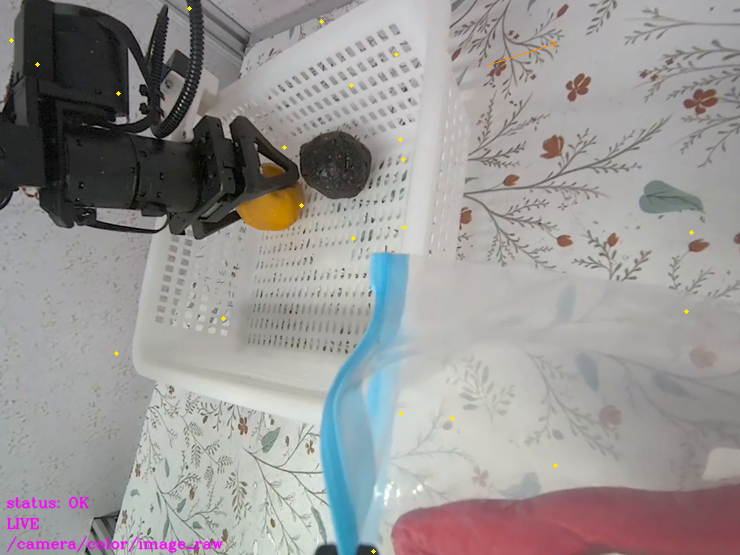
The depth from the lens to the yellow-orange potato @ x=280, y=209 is 45.1 cm.
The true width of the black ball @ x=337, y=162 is 6.2 cm.
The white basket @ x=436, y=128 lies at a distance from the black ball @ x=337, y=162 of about 14.6 cm.
